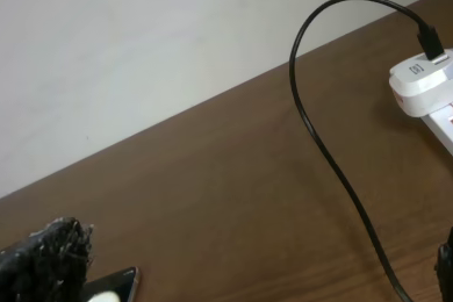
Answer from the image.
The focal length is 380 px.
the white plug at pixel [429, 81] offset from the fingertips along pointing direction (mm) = 229
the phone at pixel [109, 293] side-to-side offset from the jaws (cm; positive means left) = 15.1
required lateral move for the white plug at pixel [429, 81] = right
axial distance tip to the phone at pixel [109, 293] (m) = 0.175
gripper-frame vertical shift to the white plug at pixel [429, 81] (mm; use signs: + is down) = 46
